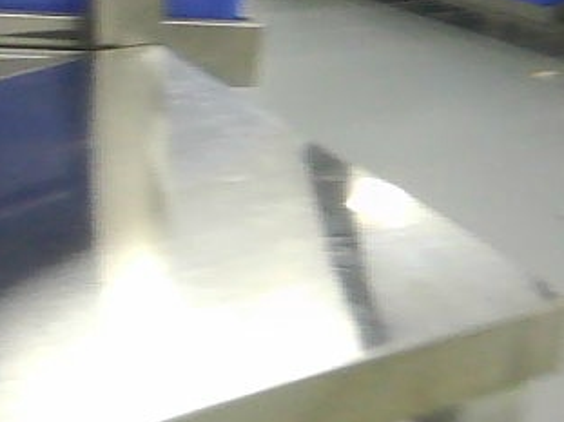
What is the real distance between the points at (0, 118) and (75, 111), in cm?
7.5
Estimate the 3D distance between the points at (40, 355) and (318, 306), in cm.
11.9
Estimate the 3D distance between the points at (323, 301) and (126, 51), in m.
0.52
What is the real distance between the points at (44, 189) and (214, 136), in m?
0.20
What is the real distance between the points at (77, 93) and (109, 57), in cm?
5.8
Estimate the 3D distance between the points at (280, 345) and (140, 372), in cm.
5.7
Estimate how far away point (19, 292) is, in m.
0.40
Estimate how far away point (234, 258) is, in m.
0.43
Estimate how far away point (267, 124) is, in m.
1.02
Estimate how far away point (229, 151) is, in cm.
98.5
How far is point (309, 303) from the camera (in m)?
0.39
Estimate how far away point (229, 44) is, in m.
0.92
